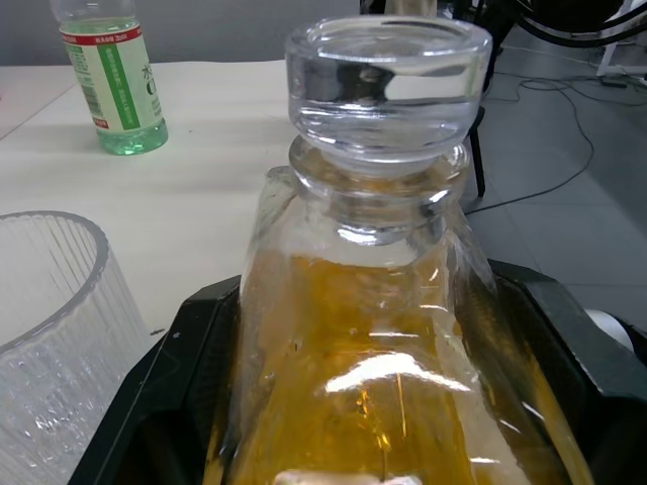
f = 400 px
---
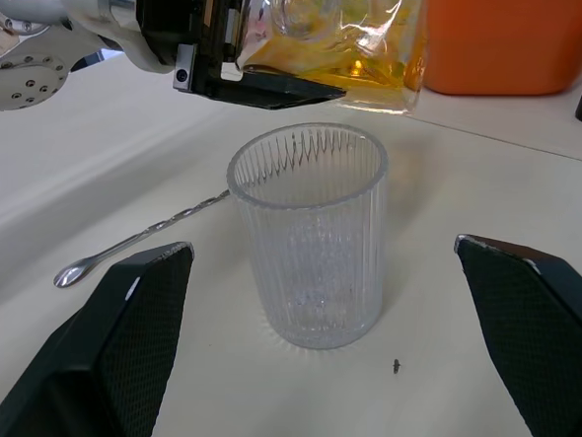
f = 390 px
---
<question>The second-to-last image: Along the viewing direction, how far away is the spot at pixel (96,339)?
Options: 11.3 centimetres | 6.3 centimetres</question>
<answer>11.3 centimetres</answer>
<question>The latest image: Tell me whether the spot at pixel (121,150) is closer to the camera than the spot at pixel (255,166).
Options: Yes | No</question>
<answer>No</answer>
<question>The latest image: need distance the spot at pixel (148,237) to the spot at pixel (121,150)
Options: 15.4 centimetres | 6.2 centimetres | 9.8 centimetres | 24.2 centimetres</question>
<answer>15.4 centimetres</answer>
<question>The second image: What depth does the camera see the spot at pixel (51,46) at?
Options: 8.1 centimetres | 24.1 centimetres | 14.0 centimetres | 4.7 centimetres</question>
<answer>24.1 centimetres</answer>
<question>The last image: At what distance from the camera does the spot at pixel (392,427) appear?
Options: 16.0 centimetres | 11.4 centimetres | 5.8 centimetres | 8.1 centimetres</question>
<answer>16.0 centimetres</answer>
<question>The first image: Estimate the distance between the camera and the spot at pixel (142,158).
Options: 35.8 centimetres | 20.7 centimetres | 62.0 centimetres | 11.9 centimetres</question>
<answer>35.8 centimetres</answer>
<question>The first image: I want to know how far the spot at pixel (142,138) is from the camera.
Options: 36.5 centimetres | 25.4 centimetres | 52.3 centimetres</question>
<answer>36.5 centimetres</answer>
